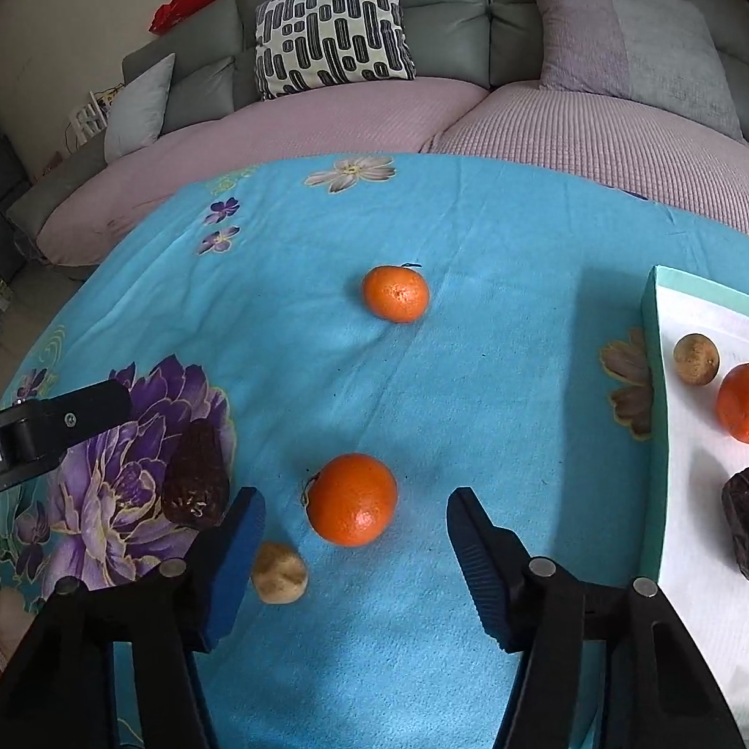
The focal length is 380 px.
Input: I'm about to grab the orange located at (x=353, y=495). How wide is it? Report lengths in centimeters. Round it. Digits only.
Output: 3
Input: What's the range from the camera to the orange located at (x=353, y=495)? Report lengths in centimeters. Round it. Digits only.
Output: 13
